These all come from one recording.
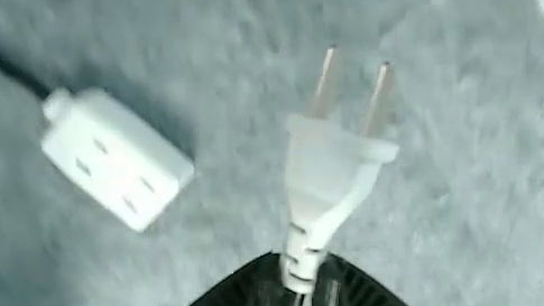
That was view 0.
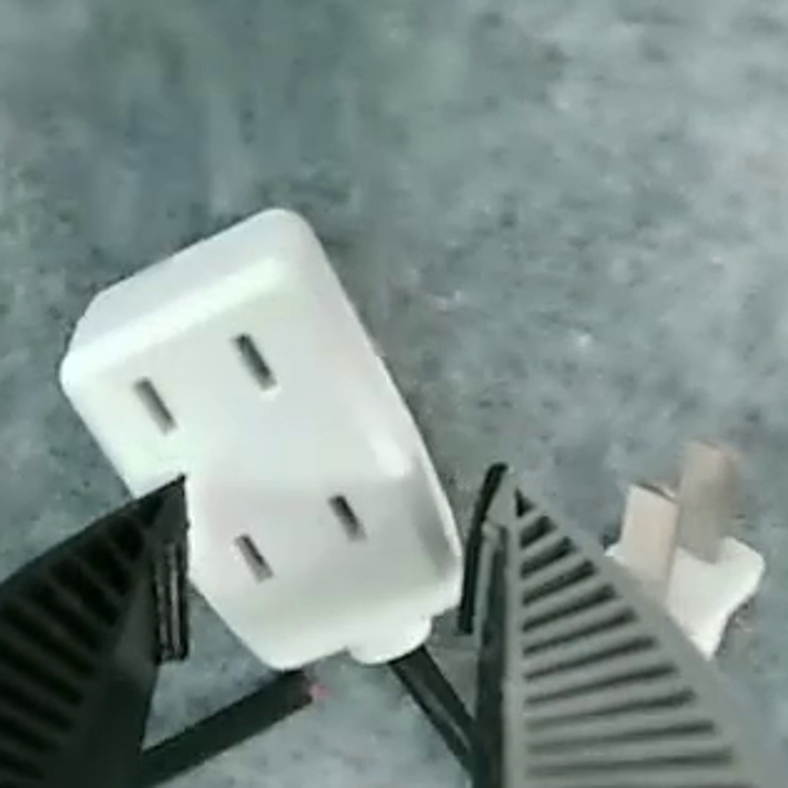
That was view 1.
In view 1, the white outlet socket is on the left.
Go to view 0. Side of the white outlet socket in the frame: left.
